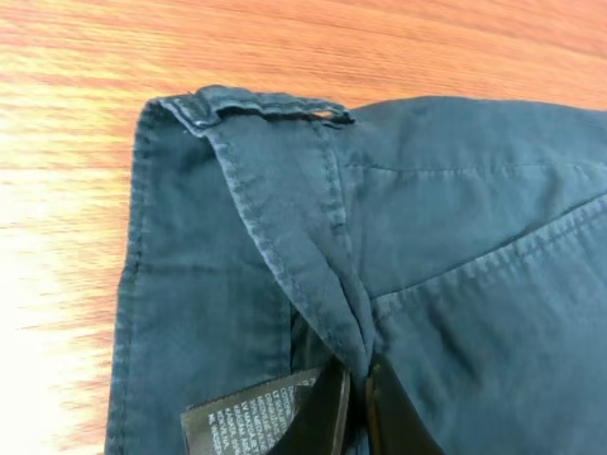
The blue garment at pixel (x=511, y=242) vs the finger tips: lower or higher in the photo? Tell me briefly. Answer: In the photo, the blue garment at pixel (x=511, y=242) appears higher than the finger tips.
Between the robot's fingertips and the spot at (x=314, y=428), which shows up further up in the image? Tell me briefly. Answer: In the image, the robot's fingertips appear further up.
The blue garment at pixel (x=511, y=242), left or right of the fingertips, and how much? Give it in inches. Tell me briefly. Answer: 2.2 inches right, approximately.
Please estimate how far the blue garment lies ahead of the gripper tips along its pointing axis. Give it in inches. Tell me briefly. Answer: 2.5 inches in the pointing direction.
